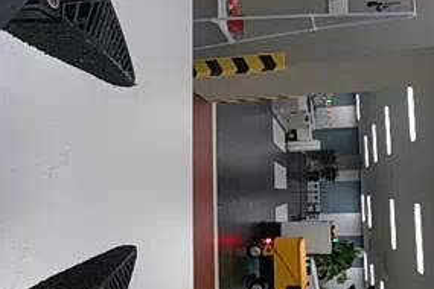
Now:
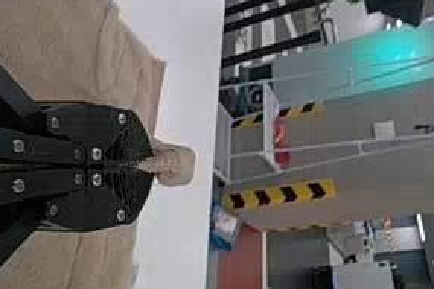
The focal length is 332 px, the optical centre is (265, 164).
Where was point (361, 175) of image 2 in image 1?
[311, 50]
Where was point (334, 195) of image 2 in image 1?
[284, 68]
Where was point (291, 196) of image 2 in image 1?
[243, 68]
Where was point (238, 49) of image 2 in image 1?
out of view
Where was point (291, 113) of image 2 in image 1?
out of view
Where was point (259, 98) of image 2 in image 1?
out of view
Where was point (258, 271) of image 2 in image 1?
[208, 139]
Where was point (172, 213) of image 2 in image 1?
[168, 64]
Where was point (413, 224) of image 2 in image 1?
[352, 103]
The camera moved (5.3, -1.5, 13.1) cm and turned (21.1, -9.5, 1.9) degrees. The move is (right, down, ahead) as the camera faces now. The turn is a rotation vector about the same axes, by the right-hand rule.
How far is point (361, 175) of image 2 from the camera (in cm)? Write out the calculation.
Same point in image 1: (311, 50)
Lens distortion: small
Corrected for the turn = (311, 50) rotated by (-21.1, 9.5, -1.9) degrees = (363, 173)
Shift in x = 363 - 361 = 2 px, too small to triangulate
Estimated depth ≈ 206.3 cm
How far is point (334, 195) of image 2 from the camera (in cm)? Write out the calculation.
Same point in image 1: (284, 68)
Lens distortion: small
Corrected for the turn = (284, 68) rotated by (-21.1, 9.5, -1.9) degrees = (338, 191)
Shift in x = 338 - 334 = 4 px, too small to triangulate
Estimated depth ≈ 214.7 cm
